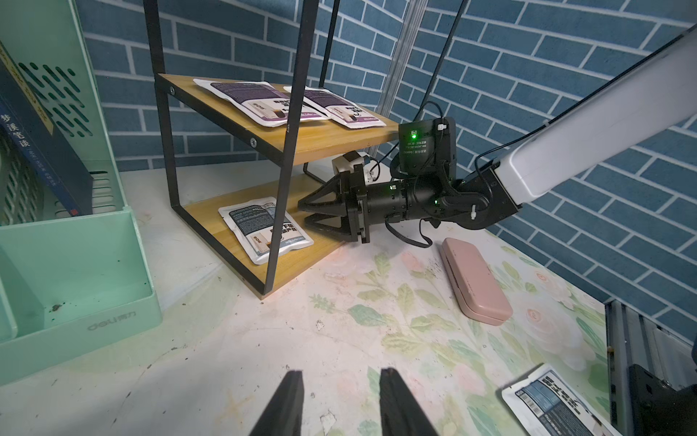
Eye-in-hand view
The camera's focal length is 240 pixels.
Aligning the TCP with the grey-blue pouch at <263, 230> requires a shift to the left.
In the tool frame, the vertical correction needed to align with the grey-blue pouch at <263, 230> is 0.066 m down.
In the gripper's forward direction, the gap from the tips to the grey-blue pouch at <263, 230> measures 0.251 m.
